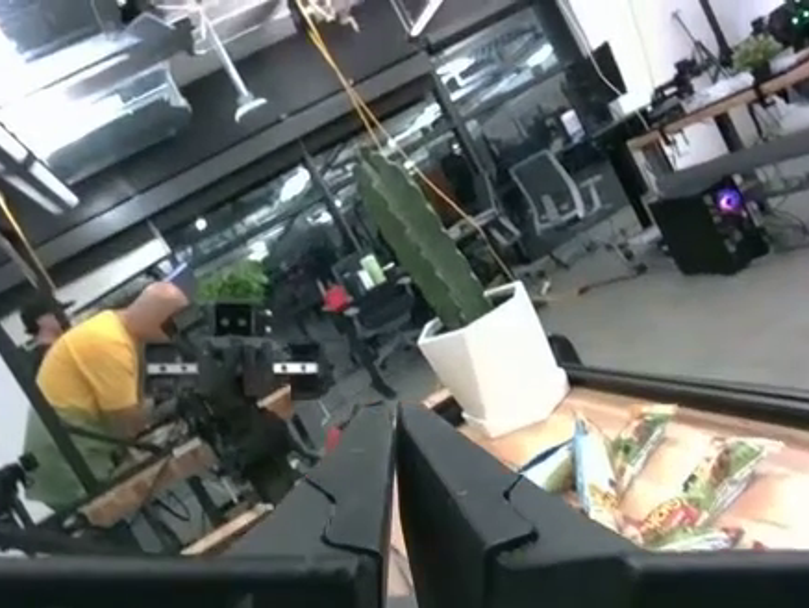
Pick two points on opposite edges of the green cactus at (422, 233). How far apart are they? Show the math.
True span ≈ 6.1 cm
Opposite edges: (394, 252), (439, 222)
Apparent span = √((439 - 394)² + (252 - 222)²) = 54 px
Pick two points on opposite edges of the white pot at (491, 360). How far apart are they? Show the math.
True span ≈ 13.6 cm
Opposite edges: (474, 321), (529, 424)
Apparent span = √((529 - 474)² + (424 - 321)²) = 117 px
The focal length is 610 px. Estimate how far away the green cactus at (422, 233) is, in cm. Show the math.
Distance from the camera = focal length × true span / apparent span = 610 × 6.1 / 54 = 68.9 cm
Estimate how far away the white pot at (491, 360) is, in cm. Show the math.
Distance from the camera = focal length × true span / apparent span = 610 × 13.6 / 117 = 70.9 cm
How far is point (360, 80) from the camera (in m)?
4.82
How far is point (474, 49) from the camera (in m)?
4.83
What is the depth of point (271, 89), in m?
4.78
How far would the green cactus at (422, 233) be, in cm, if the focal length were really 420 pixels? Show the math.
Distance from the camera = focal length × true span / apparent span = 420 × 6.1 / 54 = 47.4 cm
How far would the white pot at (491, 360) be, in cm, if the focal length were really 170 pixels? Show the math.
Distance from the camera = focal length × true span / apparent span = 170 × 13.6 / 117 = 19.8 cm
